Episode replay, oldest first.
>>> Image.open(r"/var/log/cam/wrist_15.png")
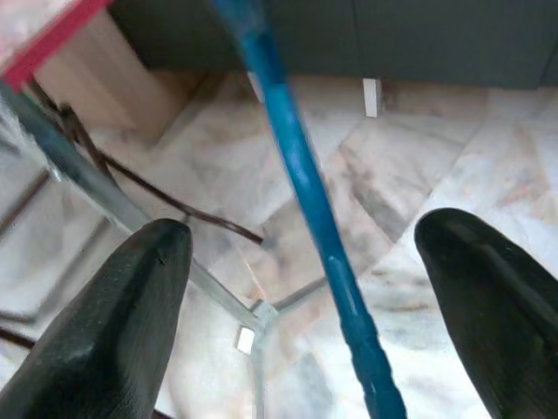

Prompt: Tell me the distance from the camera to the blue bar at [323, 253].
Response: 10.4 cm

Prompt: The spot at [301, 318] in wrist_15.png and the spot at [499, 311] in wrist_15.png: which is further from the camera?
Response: the spot at [301, 318] in wrist_15.png

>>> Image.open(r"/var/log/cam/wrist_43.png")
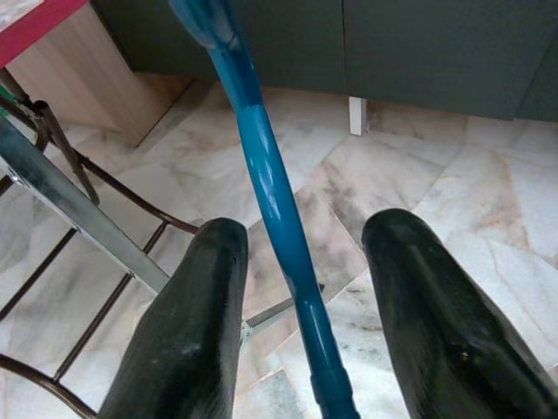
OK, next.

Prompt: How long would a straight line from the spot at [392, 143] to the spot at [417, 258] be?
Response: 103.0 cm

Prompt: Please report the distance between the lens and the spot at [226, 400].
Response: 6.5 cm

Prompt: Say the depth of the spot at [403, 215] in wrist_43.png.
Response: 9.3 cm

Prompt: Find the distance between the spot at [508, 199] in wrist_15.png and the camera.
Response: 83.2 cm

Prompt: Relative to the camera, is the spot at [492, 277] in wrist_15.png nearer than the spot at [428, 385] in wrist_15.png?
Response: yes

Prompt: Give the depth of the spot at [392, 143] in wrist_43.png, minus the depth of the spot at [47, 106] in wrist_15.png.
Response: 43.1 cm

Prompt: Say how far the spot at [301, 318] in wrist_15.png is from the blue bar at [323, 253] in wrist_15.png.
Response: 76.3 cm

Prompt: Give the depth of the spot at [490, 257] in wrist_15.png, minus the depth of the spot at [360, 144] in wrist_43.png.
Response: -99.3 cm

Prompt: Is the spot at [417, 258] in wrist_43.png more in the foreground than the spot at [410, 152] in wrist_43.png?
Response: yes

